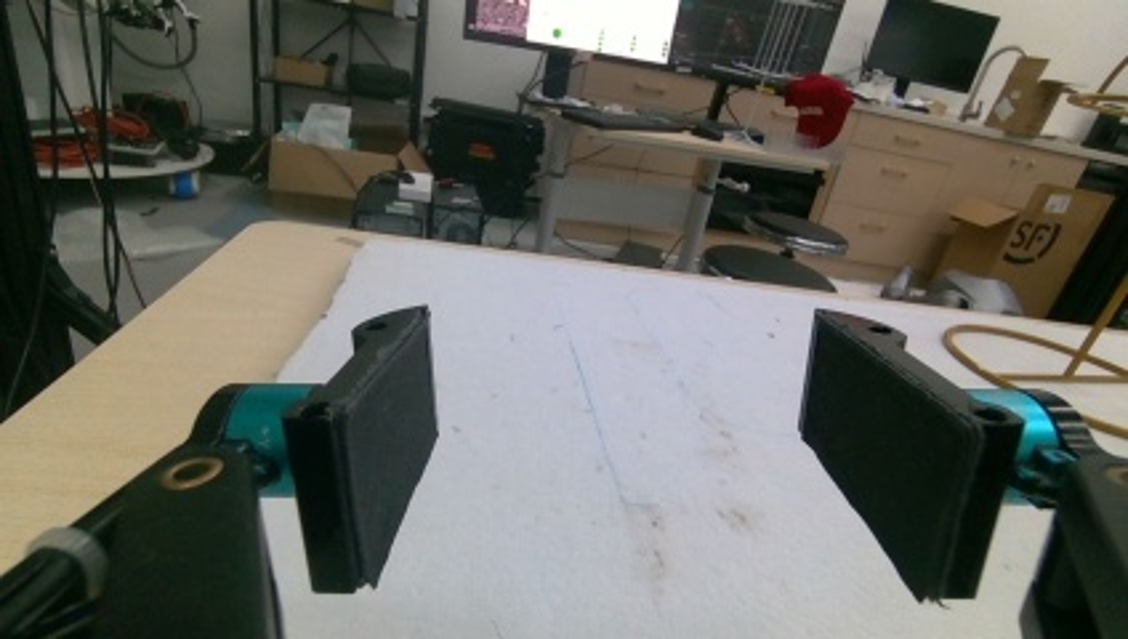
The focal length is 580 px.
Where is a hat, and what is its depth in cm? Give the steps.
Location: (820, 97)
Opposite edges: (810, 74), (833, 139)
Span in the image = √((833 - 810)² + (139 - 74)²) = 69 px
Actual span ≈ 20.4 cm
Depth = focal length · actual span / span in the image = 580 · 20.4 / 69 = 171.5 cm
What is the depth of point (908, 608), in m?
0.194
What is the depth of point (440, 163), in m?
2.658
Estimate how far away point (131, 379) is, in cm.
26.1
